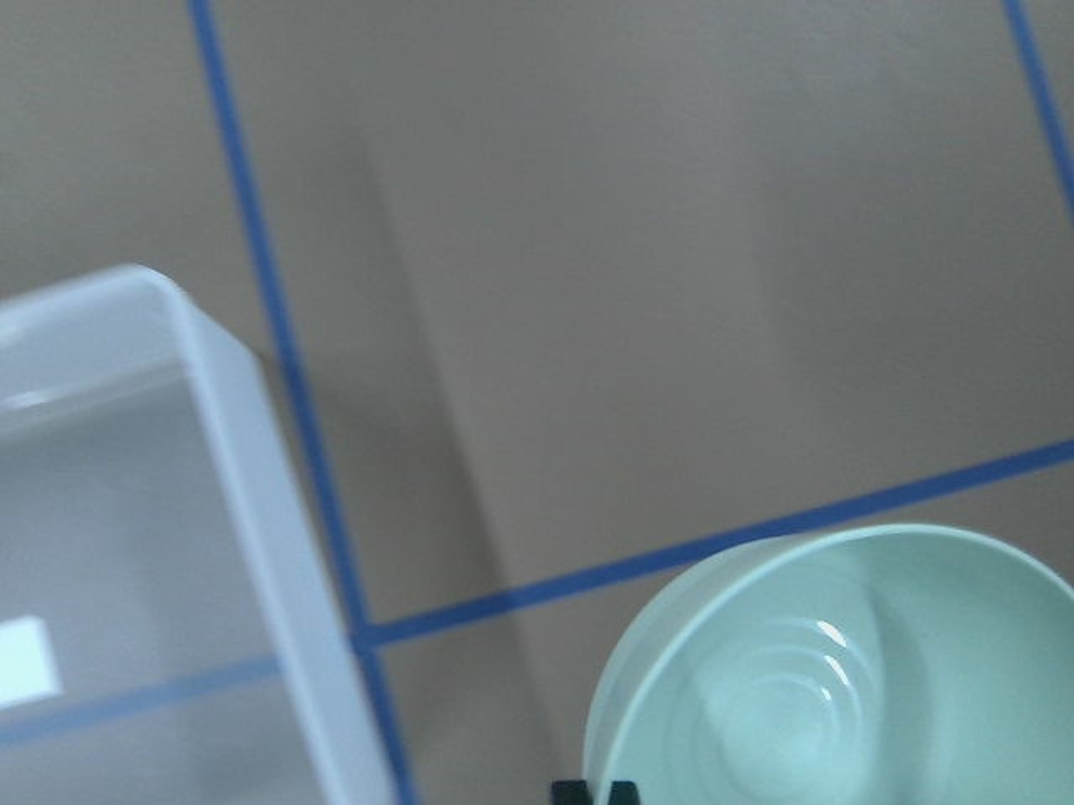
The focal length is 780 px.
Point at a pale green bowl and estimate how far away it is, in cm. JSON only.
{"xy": [881, 663], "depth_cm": 21.5}
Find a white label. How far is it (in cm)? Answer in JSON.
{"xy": [27, 661], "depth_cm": 35.3}
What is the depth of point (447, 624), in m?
0.366
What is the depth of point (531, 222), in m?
0.381
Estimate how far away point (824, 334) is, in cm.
38.5
